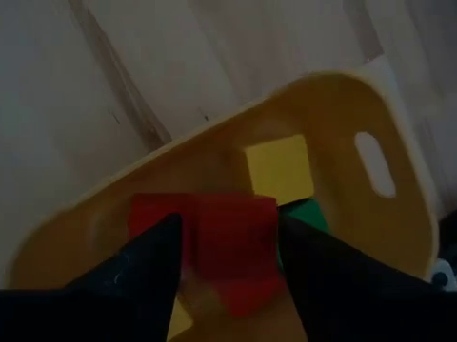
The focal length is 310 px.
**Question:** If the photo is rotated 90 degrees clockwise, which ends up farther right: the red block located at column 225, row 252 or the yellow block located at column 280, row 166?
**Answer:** the yellow block

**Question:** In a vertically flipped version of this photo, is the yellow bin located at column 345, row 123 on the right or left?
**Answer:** right

